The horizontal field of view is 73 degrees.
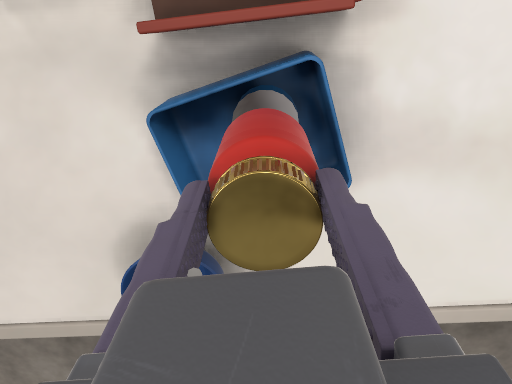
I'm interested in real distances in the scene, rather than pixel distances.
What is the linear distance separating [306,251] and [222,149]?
67 mm

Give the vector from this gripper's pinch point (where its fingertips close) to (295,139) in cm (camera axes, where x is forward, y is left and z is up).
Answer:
(0.8, -1.7, 2.6)

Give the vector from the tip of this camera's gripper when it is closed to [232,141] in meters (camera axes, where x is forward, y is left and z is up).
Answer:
(0.008, 0.015, 0.025)

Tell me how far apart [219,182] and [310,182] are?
40mm

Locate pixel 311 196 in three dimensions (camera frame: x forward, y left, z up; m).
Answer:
(0.144, -0.023, -0.002)

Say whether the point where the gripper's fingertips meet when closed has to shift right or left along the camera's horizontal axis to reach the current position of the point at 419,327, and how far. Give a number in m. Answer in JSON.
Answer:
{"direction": "right", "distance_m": 0.032}

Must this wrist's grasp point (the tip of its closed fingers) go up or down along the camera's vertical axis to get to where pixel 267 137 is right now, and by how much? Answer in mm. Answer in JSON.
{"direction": "up", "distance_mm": 25}

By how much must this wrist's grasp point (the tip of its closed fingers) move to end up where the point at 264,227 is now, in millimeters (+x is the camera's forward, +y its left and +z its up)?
(-18, 0, -16)

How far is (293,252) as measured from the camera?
156 millimetres

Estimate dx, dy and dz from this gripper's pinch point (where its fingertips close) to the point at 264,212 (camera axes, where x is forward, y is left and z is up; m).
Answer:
(-0.021, 0.000, -0.010)

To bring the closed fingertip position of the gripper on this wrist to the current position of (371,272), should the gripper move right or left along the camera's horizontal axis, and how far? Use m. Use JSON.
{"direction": "right", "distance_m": 0.028}

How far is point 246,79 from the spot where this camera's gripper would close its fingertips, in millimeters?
115

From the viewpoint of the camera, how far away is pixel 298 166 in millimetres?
158

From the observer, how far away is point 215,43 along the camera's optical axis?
0.960ft

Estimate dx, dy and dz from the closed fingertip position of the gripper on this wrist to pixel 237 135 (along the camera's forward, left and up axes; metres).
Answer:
(0.013, 0.013, 0.029)

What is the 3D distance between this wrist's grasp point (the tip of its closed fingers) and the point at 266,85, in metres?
0.159

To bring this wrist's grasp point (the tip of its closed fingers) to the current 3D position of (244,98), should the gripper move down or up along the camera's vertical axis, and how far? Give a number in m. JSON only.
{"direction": "up", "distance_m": 0.075}

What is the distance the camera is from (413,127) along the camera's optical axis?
314 mm

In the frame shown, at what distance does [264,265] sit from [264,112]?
3.85 inches

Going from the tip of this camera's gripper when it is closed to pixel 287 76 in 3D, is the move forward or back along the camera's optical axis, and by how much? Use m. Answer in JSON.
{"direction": "forward", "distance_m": 0.129}
